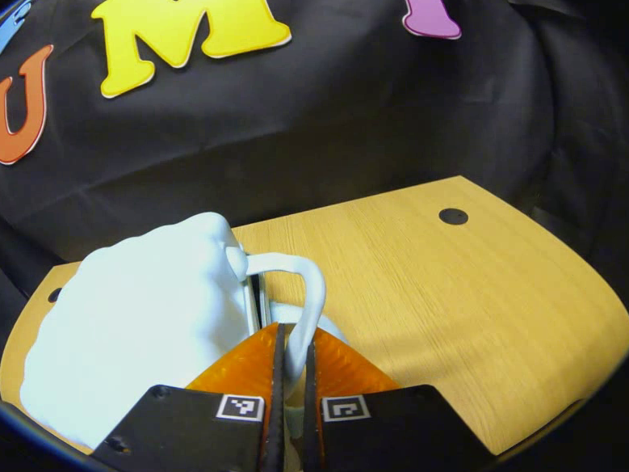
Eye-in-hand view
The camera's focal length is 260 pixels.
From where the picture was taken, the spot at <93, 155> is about 31.7 cm away.
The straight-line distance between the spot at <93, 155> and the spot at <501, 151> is 86.7 cm.
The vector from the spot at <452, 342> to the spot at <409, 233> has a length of 21.1 cm.
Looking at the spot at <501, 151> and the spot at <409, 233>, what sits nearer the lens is the spot at <409, 233>.
